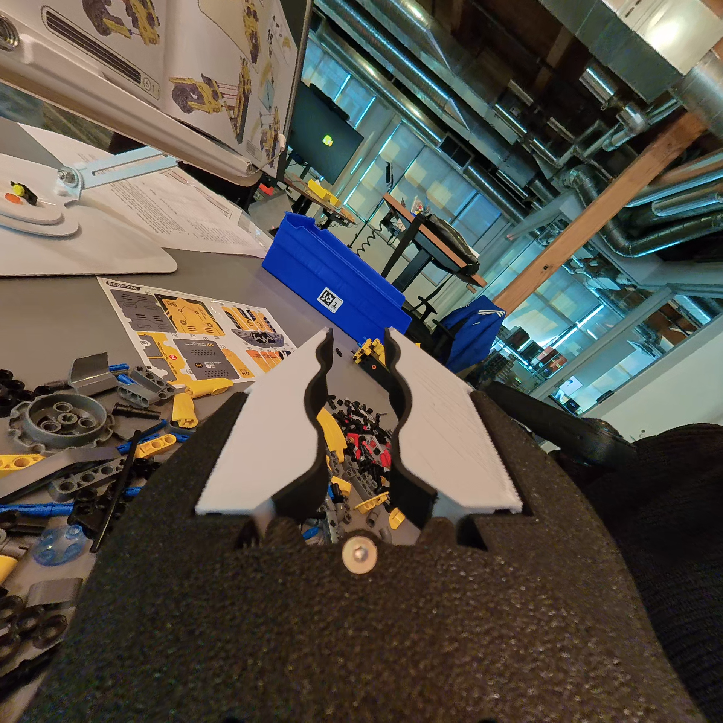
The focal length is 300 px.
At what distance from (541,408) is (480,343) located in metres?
2.284

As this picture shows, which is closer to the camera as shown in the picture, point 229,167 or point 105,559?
point 105,559

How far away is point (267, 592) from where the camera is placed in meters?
0.047

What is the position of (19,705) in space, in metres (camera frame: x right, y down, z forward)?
(-0.110, 0.110, 0.097)

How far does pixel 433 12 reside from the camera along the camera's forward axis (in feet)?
13.579

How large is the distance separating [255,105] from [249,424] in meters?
0.324

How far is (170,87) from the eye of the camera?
8.10 inches

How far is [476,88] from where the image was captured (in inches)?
152.31

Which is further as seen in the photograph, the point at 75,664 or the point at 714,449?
the point at 714,449

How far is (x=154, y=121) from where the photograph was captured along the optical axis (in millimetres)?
190

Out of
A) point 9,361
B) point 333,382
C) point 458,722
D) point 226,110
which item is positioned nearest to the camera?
point 458,722

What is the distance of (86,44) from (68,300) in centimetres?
15.4

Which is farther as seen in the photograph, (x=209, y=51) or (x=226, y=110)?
(x=226, y=110)

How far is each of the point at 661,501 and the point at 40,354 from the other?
1.632 ft

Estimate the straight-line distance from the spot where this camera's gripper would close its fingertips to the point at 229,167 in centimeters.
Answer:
23.1

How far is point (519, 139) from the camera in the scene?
3.915m

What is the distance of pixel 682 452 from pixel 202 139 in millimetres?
509

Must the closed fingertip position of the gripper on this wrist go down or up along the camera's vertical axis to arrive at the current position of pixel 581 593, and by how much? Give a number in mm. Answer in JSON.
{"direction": "down", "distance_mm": 53}

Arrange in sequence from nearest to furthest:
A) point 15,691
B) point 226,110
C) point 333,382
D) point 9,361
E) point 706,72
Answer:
point 15,691
point 9,361
point 226,110
point 333,382
point 706,72

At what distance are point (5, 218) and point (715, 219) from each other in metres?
4.072

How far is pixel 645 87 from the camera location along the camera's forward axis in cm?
196.3

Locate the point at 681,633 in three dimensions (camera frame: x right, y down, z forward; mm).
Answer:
(224, 191, 212)

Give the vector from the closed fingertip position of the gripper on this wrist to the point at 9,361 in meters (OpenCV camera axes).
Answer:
(-0.194, 0.015, 0.015)

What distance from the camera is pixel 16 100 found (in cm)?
108.9

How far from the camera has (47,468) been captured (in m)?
0.133

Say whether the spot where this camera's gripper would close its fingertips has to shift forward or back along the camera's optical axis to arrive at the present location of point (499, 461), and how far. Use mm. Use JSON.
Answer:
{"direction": "back", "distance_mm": 80}

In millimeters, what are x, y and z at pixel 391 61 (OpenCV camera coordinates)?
(453, -4538, 4590)
